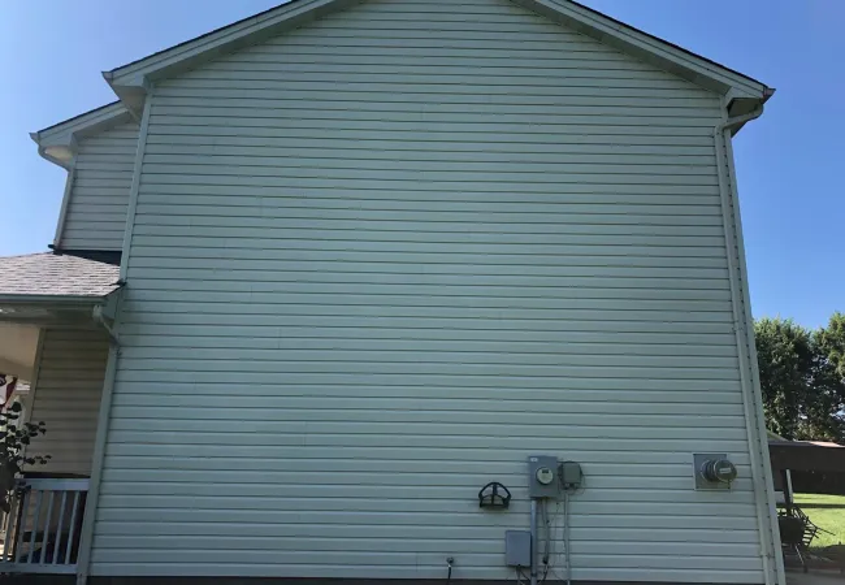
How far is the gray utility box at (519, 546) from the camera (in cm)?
505.5
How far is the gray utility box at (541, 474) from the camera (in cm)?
517.2
